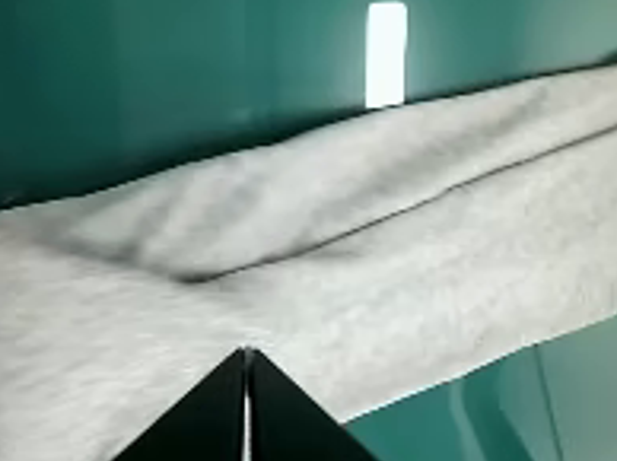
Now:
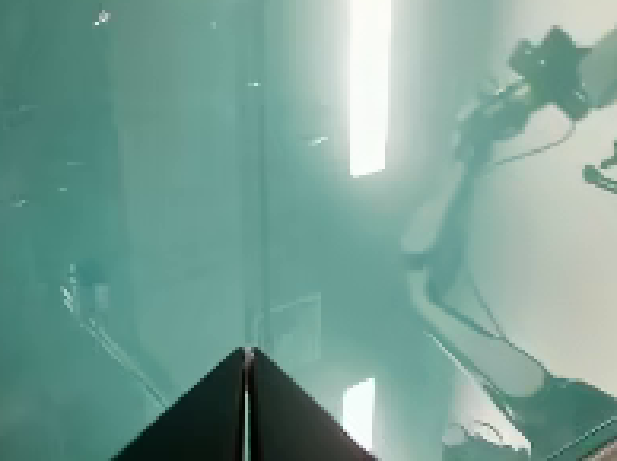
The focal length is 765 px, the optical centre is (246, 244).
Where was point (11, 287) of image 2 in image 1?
out of view
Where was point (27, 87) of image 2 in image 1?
out of view
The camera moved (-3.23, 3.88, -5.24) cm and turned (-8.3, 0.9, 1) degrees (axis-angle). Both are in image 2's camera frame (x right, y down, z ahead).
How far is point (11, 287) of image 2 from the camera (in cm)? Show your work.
Same point in image 1: out of view, so can't triangulate
Depth by eye ≈ 34.3 cm
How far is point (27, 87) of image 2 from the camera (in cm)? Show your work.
Same point in image 1: out of view, so can't triangulate
Depth by eye ≈ 31.4 cm
